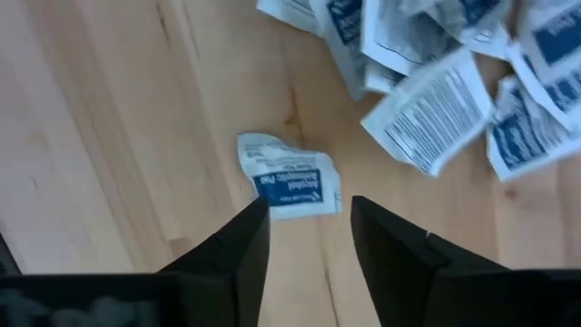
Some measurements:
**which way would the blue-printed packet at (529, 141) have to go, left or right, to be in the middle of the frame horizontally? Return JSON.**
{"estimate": "left"}

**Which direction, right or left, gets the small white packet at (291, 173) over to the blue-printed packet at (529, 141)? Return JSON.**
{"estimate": "right"}

